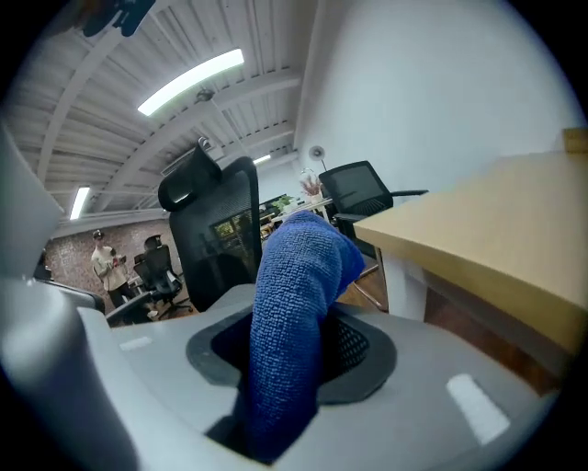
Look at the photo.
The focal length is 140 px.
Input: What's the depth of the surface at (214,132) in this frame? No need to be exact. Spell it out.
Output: Two hundred forty-seven centimetres.
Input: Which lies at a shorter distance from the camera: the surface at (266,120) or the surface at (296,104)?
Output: The surface at (296,104).
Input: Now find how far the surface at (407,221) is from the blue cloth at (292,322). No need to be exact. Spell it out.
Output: Seventeen centimetres.
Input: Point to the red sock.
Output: Not in view.
